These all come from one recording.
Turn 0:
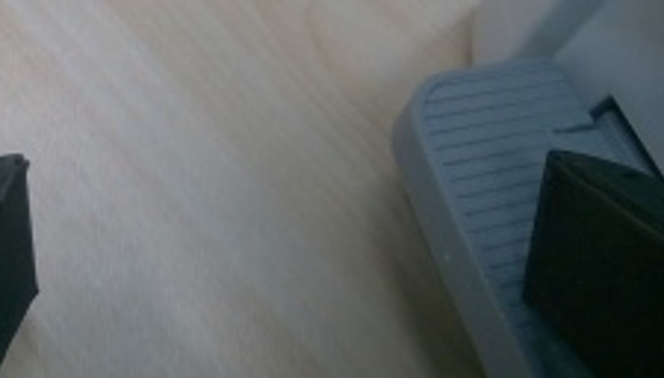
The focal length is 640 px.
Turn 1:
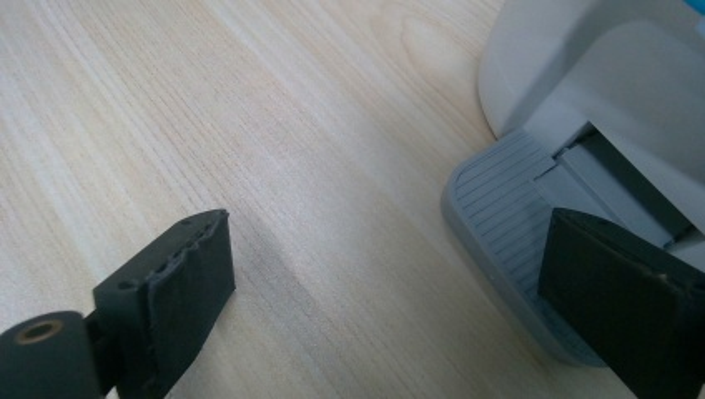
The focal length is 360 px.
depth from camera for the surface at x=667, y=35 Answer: 7.8 centimetres
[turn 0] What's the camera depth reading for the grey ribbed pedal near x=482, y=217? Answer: 10.1 centimetres
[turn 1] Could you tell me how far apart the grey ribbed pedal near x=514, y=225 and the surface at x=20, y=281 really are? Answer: 14.0 centimetres
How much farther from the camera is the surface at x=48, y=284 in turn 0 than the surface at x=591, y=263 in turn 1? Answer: 3.7 centimetres
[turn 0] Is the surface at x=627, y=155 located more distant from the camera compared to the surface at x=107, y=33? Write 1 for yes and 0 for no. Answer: 0
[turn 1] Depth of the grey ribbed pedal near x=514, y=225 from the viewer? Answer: 10.9 centimetres
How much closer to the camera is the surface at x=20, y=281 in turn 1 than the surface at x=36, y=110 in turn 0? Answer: 2.8 centimetres
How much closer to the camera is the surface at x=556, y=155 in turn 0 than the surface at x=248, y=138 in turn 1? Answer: 3.3 centimetres
